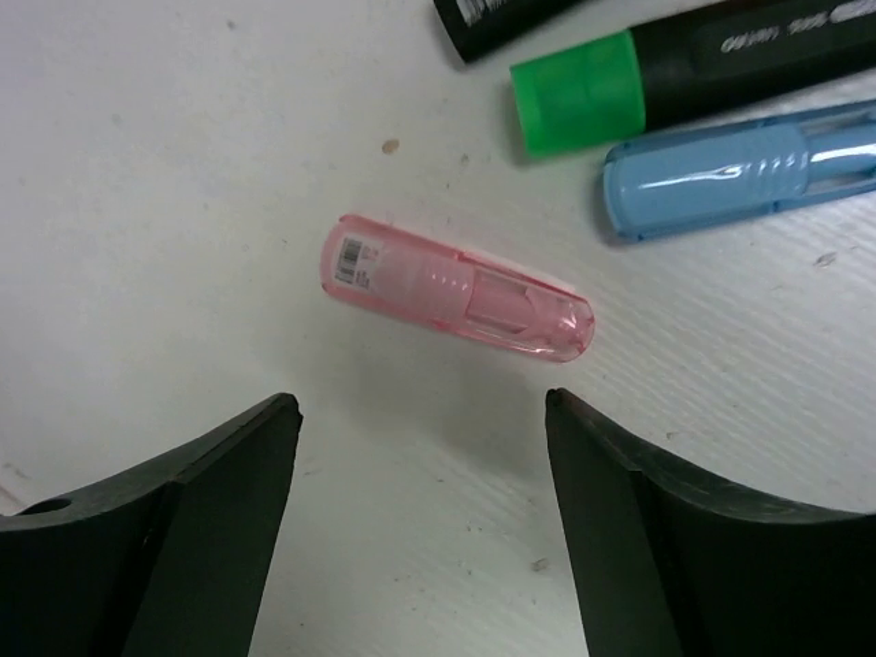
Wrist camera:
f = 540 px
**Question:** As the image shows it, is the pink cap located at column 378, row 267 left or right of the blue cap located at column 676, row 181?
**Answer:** Left

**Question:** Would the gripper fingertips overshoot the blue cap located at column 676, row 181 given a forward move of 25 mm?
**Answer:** No

